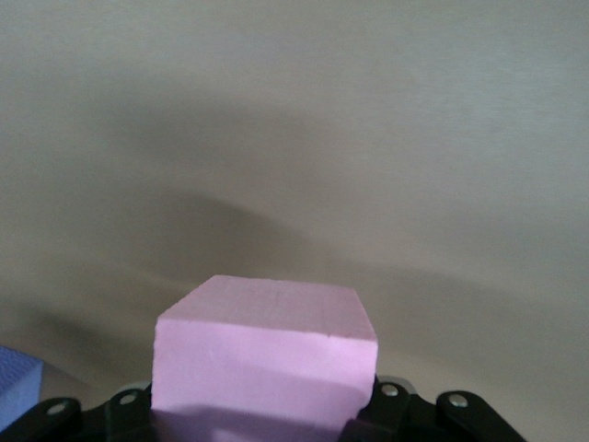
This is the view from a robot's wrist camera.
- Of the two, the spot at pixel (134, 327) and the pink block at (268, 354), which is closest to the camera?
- the pink block at (268, 354)
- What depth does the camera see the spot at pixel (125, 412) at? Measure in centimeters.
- 10.2 cm
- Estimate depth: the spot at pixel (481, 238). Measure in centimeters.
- 24.6 cm
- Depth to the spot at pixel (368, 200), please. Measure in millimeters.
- 246 mm
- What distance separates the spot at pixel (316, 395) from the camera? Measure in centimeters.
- 10.2 cm
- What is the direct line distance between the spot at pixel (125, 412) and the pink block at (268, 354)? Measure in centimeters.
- 4.5 cm
